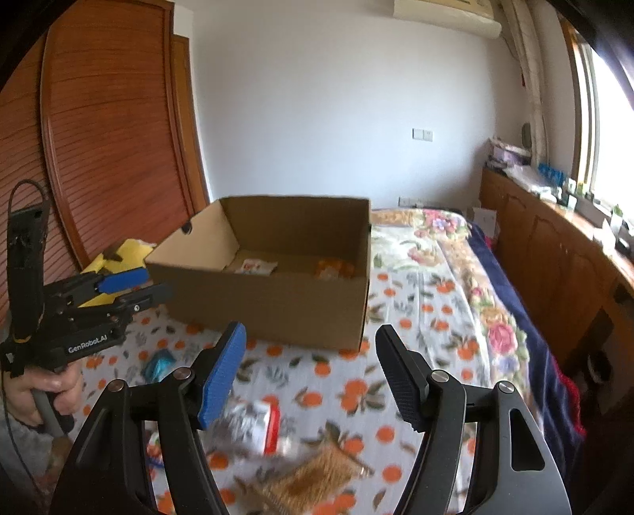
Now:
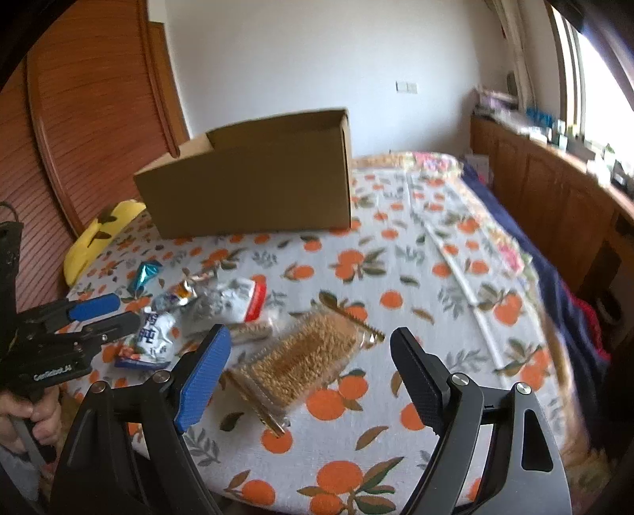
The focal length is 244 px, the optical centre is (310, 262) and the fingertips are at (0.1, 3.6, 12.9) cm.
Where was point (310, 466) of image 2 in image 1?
out of view
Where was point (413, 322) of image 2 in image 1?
[399, 455]
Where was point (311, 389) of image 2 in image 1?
[315, 507]
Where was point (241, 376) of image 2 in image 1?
[263, 494]
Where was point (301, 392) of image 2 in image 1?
[308, 509]
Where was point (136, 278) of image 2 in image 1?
[150, 366]
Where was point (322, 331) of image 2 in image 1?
[326, 467]
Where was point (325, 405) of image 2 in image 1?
[324, 512]
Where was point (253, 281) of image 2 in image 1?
[267, 405]
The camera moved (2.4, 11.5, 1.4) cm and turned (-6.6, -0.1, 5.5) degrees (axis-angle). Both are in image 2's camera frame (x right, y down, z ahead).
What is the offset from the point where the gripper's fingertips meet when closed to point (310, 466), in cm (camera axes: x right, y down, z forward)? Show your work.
Match in image 1: out of view, so can't triangulate
Depth by eye ≈ 11.1 cm
Right of the camera ≈ 0.0 cm
Down from the camera ≈ 12.6 cm
Offset = (right, down, depth) − fingertips = (0.0, 12.6, 11.1) − (0.1, 3.6, 12.9) = (-0.1, 9.0, -1.8) cm
Between the fingers? no
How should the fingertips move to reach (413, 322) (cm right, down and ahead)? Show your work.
Match in image 1: (399, 455)
Lens distortion: too large to triangulate
Depth by eye ≈ 18.2 cm
Right of the camera ≈ 8.4 cm
Down from the camera ≈ 4.9 cm
Offset = (right, down, depth) − fingertips = (8.4, 4.9, 18.2) − (0.1, 3.6, 12.9) = (8.3, 1.3, 5.3) cm
Between the fingers? no
